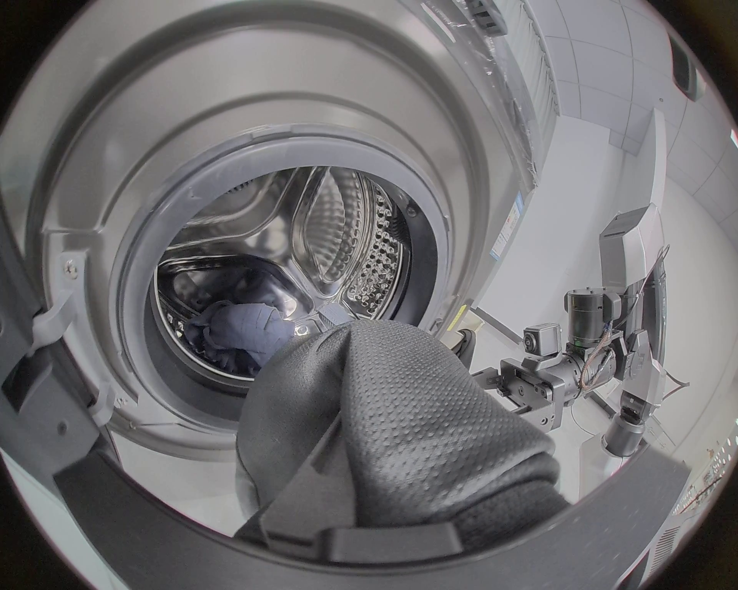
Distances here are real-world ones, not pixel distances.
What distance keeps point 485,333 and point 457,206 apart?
2258 millimetres

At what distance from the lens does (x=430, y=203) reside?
15.3 centimetres

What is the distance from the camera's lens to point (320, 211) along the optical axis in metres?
0.409

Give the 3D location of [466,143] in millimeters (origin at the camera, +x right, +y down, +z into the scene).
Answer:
(87, -135, 139)

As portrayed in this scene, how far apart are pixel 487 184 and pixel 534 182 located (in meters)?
0.166

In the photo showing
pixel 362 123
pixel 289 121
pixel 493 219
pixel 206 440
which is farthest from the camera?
pixel 493 219

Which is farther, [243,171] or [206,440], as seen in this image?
[206,440]

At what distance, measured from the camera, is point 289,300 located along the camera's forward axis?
50.6cm

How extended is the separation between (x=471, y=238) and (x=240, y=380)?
358 millimetres

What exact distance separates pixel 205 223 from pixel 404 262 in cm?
34.9

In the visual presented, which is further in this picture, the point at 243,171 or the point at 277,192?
the point at 277,192

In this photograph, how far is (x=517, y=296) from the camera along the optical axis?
1982 mm

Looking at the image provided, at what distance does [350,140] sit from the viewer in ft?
0.312

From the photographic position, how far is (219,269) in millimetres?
345

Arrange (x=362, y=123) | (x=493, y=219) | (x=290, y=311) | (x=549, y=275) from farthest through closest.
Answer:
(x=549, y=275) → (x=290, y=311) → (x=493, y=219) → (x=362, y=123)

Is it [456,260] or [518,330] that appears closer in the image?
[456,260]

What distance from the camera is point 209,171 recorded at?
66mm

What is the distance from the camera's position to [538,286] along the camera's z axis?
1814 mm

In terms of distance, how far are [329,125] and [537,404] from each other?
277 mm

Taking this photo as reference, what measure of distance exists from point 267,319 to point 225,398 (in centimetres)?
15.1

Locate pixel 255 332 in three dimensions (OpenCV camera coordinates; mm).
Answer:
(-170, 57, 273)

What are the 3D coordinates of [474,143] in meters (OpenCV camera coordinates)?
(0.095, -0.136, 0.139)

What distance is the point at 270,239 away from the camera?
0.352 metres
